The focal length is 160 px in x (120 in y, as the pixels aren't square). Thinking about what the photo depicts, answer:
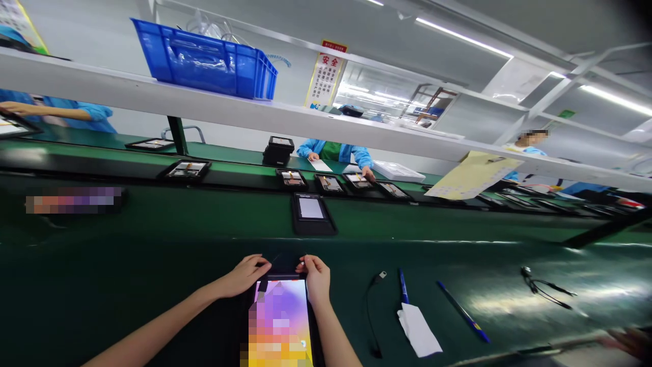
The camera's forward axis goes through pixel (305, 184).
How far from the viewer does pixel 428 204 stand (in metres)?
1.024

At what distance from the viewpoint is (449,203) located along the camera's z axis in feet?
3.671

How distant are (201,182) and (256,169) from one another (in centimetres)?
32.1

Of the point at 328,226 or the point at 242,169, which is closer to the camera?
the point at 328,226

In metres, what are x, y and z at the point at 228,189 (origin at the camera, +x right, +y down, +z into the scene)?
(-0.337, 0.030, 0.711)

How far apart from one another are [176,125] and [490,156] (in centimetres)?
118.0

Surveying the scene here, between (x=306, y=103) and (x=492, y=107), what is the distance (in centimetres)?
215.4

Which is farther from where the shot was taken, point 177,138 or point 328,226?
point 177,138

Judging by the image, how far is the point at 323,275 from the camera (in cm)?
36.4

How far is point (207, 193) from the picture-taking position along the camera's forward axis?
2.180 feet

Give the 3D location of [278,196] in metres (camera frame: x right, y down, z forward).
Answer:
(-0.120, 0.071, 0.722)

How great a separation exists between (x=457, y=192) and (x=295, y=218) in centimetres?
50.7

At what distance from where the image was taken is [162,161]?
814 millimetres

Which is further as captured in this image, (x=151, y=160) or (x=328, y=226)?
(x=151, y=160)

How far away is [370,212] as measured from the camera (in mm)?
750

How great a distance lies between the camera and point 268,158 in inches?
40.70

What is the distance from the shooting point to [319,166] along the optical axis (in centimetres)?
123.5

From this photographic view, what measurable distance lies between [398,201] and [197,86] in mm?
1079

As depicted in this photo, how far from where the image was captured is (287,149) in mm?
989

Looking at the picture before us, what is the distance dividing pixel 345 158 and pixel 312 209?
3.236 ft

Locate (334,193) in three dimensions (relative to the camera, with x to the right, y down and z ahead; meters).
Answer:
(0.154, 0.064, 0.864)
